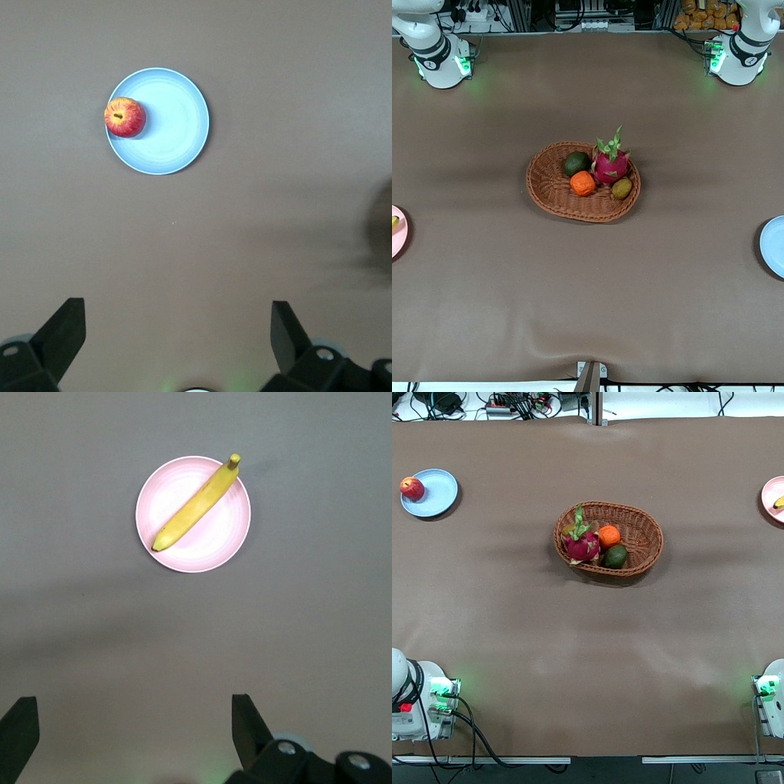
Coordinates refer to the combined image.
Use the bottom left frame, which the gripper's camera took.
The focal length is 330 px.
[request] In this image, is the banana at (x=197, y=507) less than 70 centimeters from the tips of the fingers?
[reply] yep
